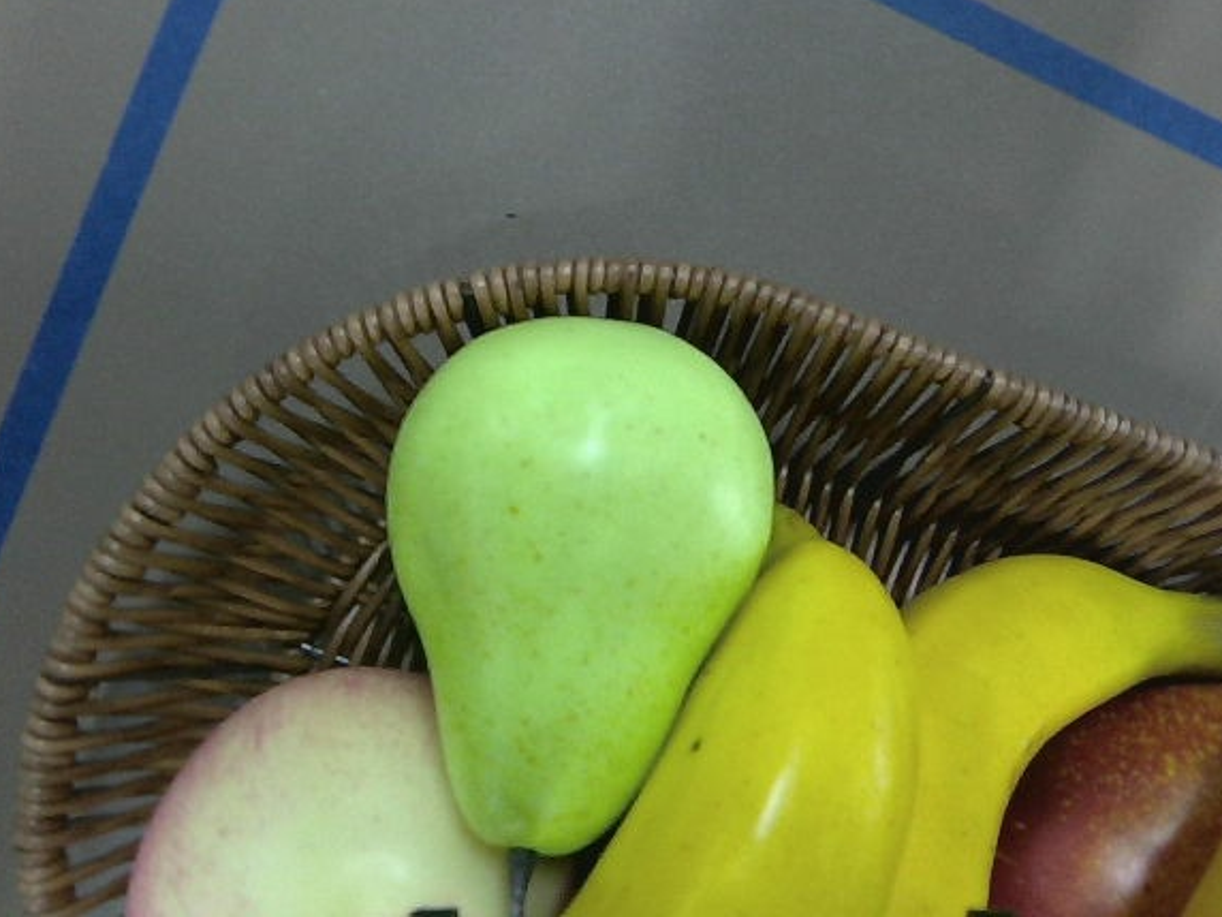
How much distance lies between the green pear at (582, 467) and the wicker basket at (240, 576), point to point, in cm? around 9.5 centimetres
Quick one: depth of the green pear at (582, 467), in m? around 0.154 metres
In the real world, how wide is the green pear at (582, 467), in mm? around 59 millimetres
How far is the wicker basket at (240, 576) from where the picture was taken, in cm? around 20.7 centimetres
